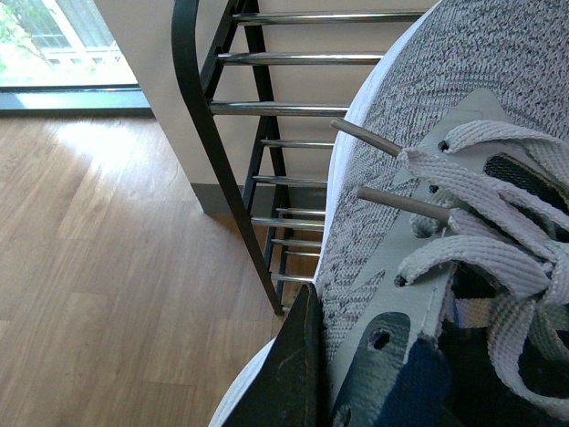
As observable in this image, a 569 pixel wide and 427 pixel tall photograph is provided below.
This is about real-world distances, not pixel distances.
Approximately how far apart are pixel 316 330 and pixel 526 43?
4.33 inches

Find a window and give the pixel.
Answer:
(49, 39)

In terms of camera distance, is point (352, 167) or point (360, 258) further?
point (352, 167)

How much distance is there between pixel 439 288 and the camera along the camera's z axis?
6.8 centimetres

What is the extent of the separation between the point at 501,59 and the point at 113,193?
35.78 inches

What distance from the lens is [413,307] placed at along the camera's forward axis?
0.225 feet

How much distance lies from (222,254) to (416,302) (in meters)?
0.713

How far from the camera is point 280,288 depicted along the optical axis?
632 millimetres

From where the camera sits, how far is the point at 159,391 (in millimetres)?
630

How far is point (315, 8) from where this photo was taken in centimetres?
37.7

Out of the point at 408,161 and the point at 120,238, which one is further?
the point at 120,238

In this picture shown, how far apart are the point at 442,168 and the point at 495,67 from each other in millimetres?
55

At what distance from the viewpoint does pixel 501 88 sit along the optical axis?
0.106 meters

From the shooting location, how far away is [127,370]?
657 millimetres

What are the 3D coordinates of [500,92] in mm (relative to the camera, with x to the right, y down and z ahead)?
(63, -35, 105)

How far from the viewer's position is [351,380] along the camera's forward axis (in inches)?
2.64

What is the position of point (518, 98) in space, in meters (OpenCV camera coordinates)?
(0.067, -0.033, 0.104)

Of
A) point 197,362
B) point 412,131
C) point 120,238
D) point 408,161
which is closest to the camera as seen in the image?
point 408,161
